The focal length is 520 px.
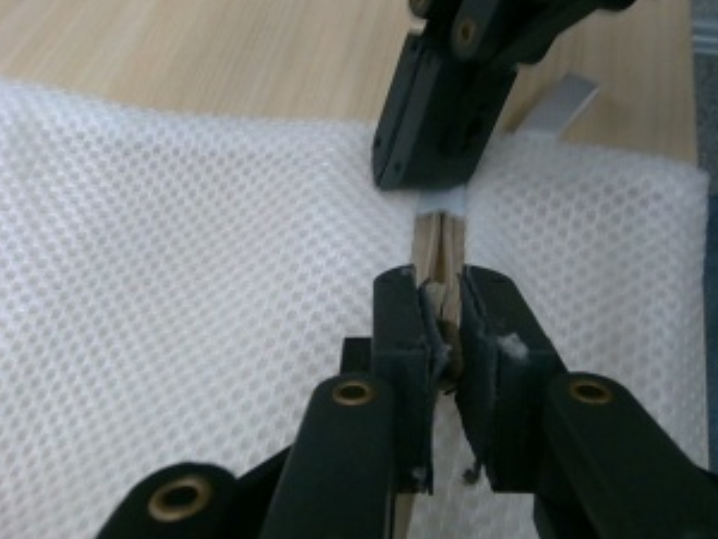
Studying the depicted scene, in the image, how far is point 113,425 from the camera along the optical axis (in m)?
0.128

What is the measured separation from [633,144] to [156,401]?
0.488 feet

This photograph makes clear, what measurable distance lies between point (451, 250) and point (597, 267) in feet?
0.121

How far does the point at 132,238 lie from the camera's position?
0.151 metres

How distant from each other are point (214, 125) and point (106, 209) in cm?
4.0

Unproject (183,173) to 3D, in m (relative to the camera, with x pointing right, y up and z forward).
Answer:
(-0.052, 0.029, 0.159)

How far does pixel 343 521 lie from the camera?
0.162 feet

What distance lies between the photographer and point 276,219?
148 mm

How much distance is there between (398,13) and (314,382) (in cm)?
13.9

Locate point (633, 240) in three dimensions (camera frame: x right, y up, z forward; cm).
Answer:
(6.9, 0.7, 12.6)

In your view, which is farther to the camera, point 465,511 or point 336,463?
point 465,511

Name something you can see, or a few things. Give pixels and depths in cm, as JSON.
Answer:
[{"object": "beige zipper", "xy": [441, 243], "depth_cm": 13.5}]

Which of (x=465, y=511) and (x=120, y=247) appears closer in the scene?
(x=465, y=511)

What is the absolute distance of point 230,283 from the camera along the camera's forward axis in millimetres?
142

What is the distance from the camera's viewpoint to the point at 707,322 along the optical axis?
17.3 cm

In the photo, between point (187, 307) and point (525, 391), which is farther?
point (187, 307)

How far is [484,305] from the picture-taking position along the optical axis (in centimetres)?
8.3

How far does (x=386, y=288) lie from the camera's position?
94 millimetres
